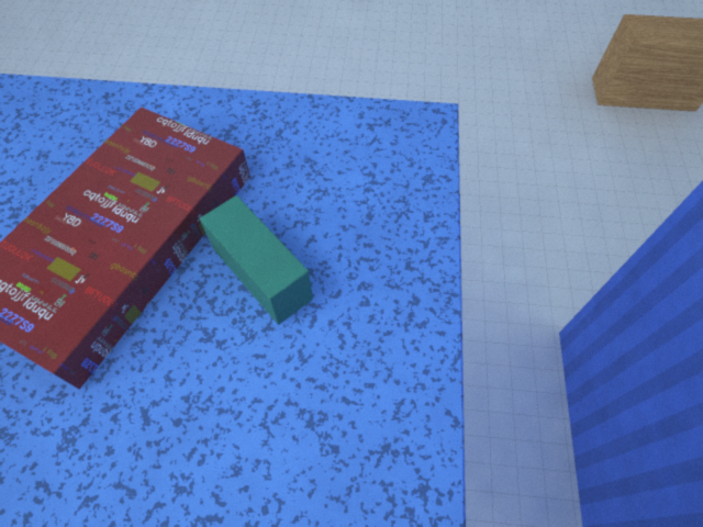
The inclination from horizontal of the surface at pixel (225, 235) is 1 deg.
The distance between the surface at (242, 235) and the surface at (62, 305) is 14.7 cm.
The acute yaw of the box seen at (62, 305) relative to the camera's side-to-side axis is 62 deg.
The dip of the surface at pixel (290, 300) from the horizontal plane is 90 deg.
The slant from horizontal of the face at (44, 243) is 0 deg.
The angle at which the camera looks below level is 60 deg.
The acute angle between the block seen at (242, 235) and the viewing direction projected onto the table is 41 deg.
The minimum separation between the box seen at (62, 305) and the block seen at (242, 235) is 1.8 cm.
